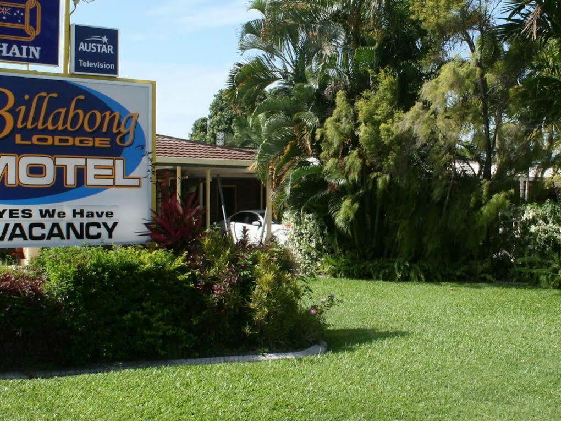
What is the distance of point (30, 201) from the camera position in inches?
374

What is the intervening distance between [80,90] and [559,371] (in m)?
5.88

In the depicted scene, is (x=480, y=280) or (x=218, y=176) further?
(x=218, y=176)

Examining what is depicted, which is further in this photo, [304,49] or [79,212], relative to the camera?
[304,49]

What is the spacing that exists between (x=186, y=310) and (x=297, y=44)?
36.0 ft

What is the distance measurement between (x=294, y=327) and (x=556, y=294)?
6.70 metres

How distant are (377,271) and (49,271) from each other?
33.7 ft

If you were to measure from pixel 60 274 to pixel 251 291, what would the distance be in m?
1.97

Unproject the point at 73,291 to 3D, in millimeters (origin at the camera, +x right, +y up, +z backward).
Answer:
(-1960, -778, -8396)

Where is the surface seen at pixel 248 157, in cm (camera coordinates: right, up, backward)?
(-105, 176, -2883)

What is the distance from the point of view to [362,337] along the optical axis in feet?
33.4

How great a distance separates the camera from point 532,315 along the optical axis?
39.1 feet

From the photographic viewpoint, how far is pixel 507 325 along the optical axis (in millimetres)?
10997

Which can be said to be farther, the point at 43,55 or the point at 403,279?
the point at 403,279

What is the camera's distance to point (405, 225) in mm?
17248

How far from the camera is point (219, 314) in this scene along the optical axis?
29.9 feet

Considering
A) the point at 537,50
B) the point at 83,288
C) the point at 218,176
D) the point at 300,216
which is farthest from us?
the point at 218,176

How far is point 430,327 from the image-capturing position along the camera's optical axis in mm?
10946

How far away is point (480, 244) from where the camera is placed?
16803 mm

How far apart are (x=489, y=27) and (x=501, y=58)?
2.21 ft

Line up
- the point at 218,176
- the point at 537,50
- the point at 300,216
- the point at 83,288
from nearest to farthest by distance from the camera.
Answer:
the point at 83,288
the point at 537,50
the point at 300,216
the point at 218,176

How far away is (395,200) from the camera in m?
17.6

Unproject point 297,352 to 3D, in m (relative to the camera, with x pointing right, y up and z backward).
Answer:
(0.18, -1.50, -9.10)
